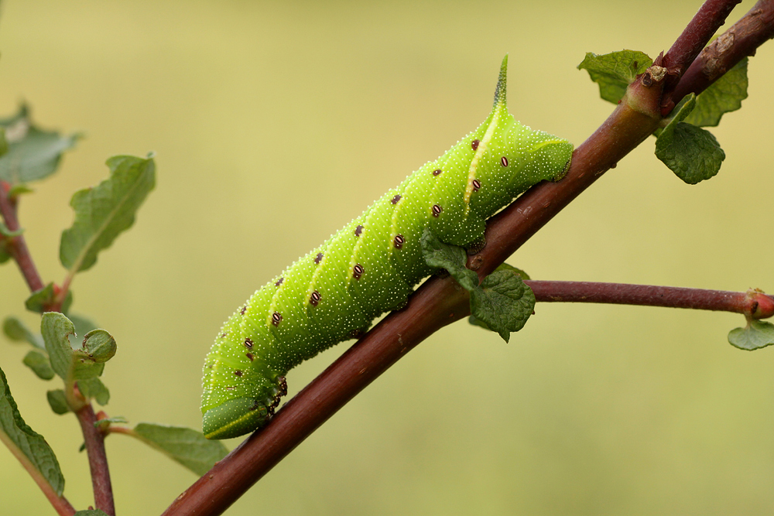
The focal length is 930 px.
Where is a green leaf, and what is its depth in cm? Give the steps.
Pixel: (105, 211)
Edge pixels: (65, 267), (147, 158)
Apparent size = √((147 - 65)² + (267 - 158)²) = 136 px
Real size ≈ 2.3 cm
Distance = focal length × real size / apparent size = 930 × 2.3 / 136 = 15.7 cm
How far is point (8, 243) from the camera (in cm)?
15.3
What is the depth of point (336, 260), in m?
0.151
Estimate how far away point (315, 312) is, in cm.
15.3
